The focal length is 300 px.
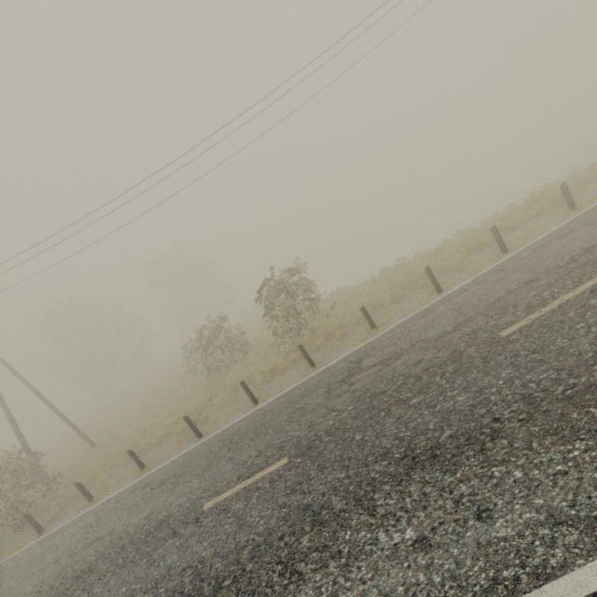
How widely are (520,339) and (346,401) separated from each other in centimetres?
381

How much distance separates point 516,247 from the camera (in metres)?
9.80

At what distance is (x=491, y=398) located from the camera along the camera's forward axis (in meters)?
4.86

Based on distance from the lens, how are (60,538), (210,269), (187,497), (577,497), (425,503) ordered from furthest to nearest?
(210,269), (60,538), (187,497), (425,503), (577,497)

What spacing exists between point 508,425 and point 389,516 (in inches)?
84.0

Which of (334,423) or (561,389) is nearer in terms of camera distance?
(561,389)

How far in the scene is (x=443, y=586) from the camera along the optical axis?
3184 millimetres

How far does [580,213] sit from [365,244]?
2841 cm

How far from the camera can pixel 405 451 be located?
492cm

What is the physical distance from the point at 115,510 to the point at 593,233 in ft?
51.3

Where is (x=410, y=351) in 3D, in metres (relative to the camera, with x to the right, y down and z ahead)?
(2.84, 1.33, 7.55)

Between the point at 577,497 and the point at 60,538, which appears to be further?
the point at 60,538

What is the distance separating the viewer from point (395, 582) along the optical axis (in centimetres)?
344

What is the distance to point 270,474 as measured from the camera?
638cm

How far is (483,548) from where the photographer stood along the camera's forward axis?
10.7ft

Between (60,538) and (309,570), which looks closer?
(309,570)

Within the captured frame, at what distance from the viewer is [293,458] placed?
6.40 meters

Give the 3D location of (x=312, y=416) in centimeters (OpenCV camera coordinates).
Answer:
(36, 295, 746)

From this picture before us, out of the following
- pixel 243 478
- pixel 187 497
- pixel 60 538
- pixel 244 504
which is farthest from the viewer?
pixel 60 538
